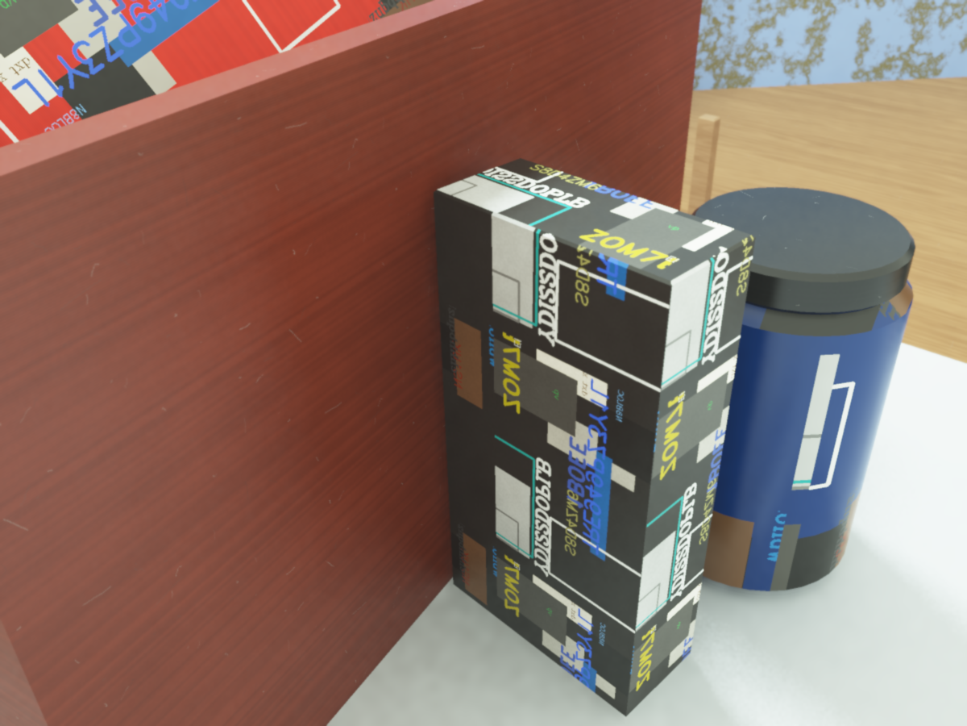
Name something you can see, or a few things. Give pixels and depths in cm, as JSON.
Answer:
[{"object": "box", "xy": [585, 413], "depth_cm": 27.1}]

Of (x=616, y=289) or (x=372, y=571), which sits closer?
(x=616, y=289)

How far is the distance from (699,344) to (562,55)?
141 millimetres

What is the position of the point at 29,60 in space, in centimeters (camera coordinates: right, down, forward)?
(-14.2, -9.5, 28.6)

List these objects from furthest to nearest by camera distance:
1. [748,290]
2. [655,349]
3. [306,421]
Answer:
[748,290] → [306,421] → [655,349]

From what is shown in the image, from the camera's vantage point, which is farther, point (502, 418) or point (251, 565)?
point (502, 418)

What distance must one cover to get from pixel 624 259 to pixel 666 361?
0.095 feet

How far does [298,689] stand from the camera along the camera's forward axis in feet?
0.975

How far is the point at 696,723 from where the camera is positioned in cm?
31.8

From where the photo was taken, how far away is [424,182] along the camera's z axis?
28.0cm

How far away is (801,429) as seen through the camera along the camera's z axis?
1.040 ft

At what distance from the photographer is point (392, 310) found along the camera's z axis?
0.933ft

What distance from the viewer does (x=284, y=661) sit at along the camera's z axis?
28.6cm

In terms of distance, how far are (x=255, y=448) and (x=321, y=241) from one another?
5.8 cm

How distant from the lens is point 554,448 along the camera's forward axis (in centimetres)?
28.8

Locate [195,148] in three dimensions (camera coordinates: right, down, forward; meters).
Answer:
(-0.063, -0.047, 0.200)

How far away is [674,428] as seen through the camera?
26.0 cm

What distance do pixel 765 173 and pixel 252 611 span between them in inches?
102.75
